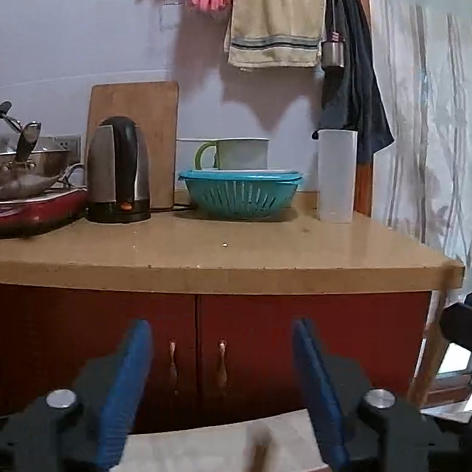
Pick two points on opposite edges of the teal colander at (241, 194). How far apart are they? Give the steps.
True size: about 22.6 cm
Edges: (189, 194), (292, 195)
Size in pixels = sqrt((292 - 189)^2 + (195 - 194)^2) = 103 px
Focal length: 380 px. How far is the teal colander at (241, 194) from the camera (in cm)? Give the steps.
Depth = focal length * true size / size in pixels = 380 * 22.6 / 103 = 83.4 cm
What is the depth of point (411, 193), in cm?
123.9
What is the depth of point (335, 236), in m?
0.683
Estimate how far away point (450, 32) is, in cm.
111.7
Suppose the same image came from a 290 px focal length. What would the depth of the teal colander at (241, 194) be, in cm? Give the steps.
Depth = focal length * true size / size in pixels = 290 * 22.6 / 103 = 63.6 cm
